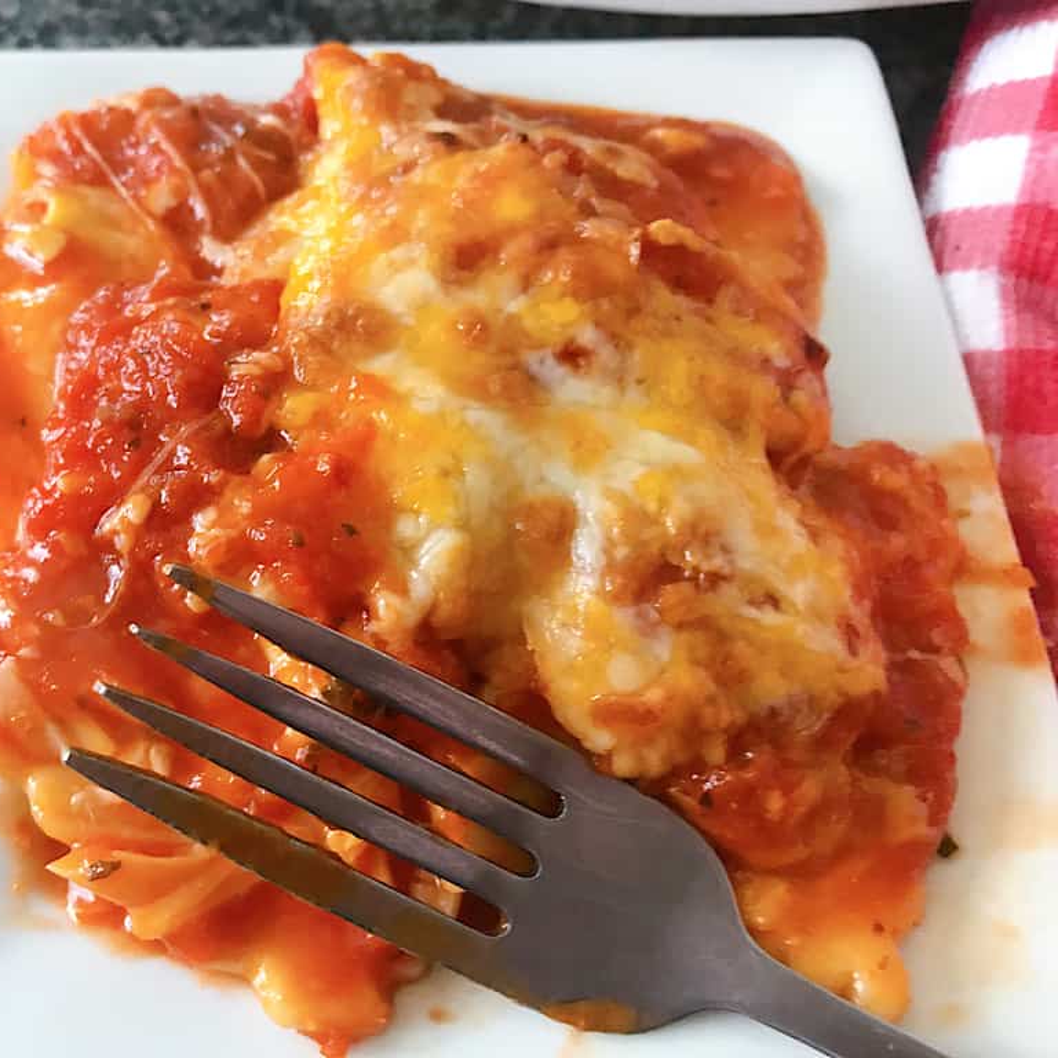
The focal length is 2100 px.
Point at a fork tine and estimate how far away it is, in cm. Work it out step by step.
Position in the image: (301, 868)
Edge pixels: (68, 754), (513, 982)
Apparent span = √((513 - 68)² + (982 - 754)²) = 500 px
Actual span ≈ 4.9 cm
Depth = focal length · actual span / apparent span = 2100 · 4.9 / 500 = 20.6 cm
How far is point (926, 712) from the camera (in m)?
0.228
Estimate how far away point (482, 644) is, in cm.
22.0
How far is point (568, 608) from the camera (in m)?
0.214
